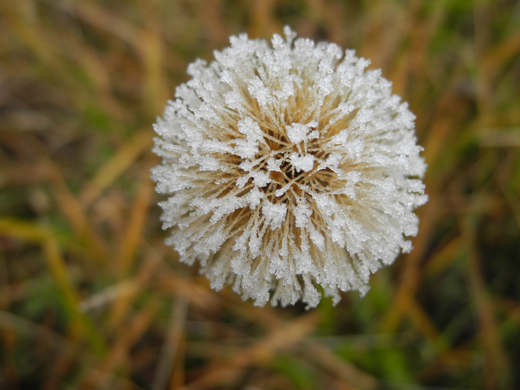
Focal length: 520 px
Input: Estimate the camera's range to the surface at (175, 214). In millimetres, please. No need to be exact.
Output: Approx. 72mm
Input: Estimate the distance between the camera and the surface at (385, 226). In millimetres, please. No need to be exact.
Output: Approx. 71mm
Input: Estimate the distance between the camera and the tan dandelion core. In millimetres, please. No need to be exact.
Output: Approx. 73mm
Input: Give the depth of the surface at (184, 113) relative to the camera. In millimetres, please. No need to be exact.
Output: Approx. 70mm
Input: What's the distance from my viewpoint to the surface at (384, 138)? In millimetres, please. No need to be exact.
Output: Approx. 73mm
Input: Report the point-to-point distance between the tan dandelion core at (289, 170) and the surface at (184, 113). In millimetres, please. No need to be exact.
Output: Approx. 16mm
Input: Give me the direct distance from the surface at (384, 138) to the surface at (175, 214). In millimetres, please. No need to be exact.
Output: Approx. 31mm
